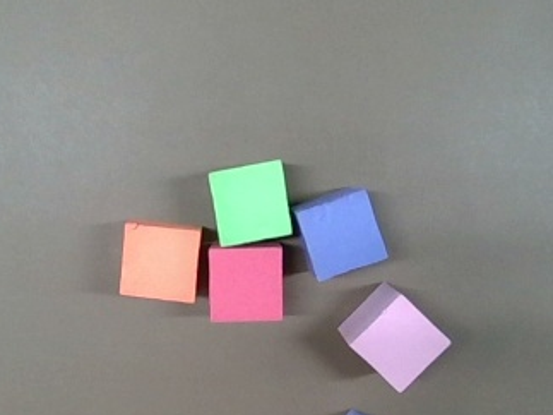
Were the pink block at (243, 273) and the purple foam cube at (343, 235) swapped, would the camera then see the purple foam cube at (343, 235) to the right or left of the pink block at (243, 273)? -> left
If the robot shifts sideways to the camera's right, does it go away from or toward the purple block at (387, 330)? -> toward
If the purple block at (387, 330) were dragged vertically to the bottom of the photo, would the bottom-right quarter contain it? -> yes
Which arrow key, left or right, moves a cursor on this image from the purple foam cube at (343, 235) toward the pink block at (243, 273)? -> left
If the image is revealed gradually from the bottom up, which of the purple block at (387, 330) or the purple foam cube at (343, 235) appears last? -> the purple foam cube
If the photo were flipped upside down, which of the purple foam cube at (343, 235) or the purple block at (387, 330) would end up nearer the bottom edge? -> the purple foam cube
